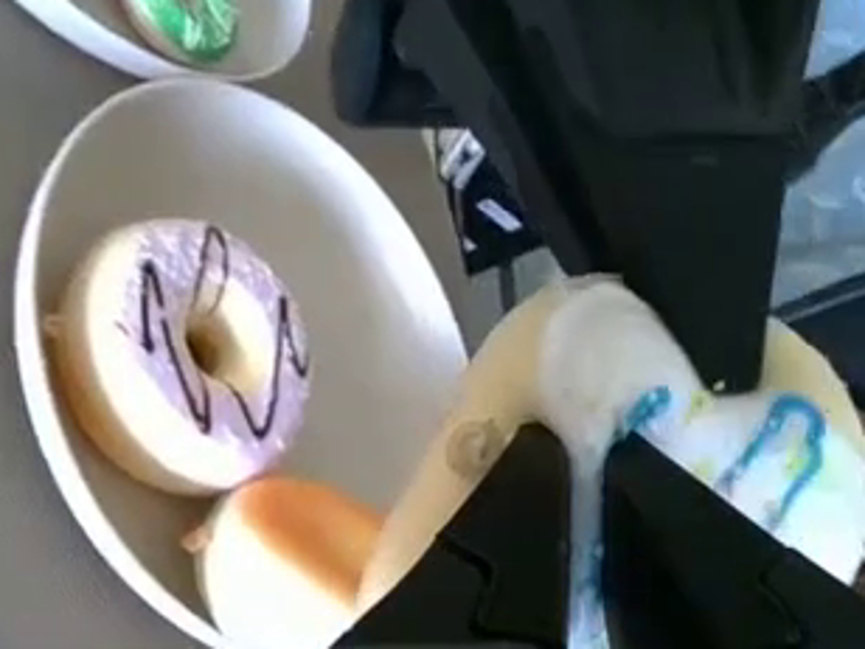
the large donut @ x=178, y=330 width estimate = 3.0 in
distance between the large donut @ x=178, y=330 and the larger plate @ x=189, y=147 = 3.5 in
